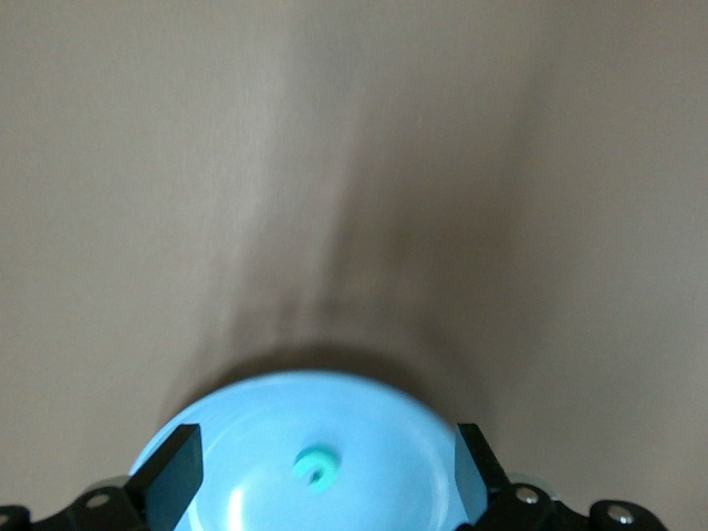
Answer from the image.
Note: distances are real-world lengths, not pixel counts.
Between pixel (112, 99) and pixel (485, 428), the distance is two hundred sixty-three millimetres.
The range from the camera to pixel (583, 302) is two hundred thirty-six millimetres.
Ranking pixel (568, 118) and pixel (198, 462) by depth, the farther comes out as pixel (568, 118).
Of pixel (147, 233) and pixel (485, 428), the lower depth value goes to pixel (147, 233).
The z-distance from the camera to pixel (300, 252) is two hundred twenty-two millimetres.
The estimated distance from pixel (583, 302) to pixel (568, 118) is ninety-eight millimetres.
From the viewpoint of this photo, pixel (112, 99) is two hundred two millimetres away.
